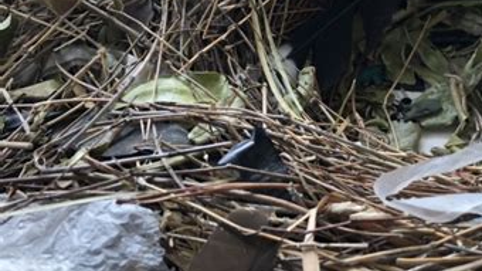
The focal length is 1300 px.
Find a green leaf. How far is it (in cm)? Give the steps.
Location: (186, 90)
Edge pixels: (122, 97), (231, 90)
Size in pixels = sqrt((231 - 122)^2 + (97 - 90)^2) = 109 px
Physical size: about 3.1 cm
Distance = focal length * physical size / size in pixels = 1300 * 3.1 / 109 = 37.0 cm
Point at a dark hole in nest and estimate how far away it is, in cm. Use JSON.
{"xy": [447, 31], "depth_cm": 44.7}
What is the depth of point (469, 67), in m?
0.426
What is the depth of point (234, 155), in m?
0.336
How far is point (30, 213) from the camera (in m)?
0.327
